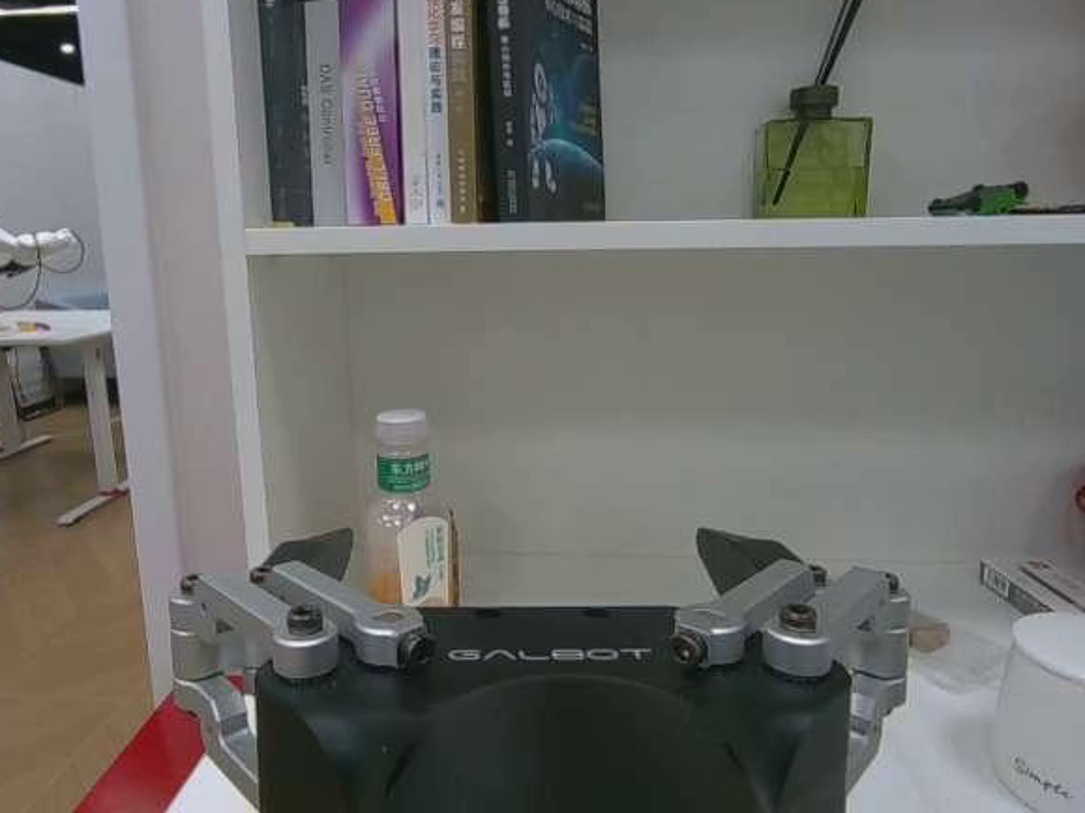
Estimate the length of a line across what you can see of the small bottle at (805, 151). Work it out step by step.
Physical span ≈ 9.5 cm
Opposite edges: (758, 151), (870, 151)
Span in the image = 870 - 758 = 112 px
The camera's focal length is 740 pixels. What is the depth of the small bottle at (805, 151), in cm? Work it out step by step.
Depth = focal length * physical span / span in the image = 740 * 9.5 / 112 = 62.8 cm
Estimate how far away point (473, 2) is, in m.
0.506
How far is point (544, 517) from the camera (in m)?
0.780
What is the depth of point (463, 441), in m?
0.773
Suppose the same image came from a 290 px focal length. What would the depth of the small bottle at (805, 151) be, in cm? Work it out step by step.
Depth = focal length * physical span / span in the image = 290 * 9.5 / 112 = 24.6 cm
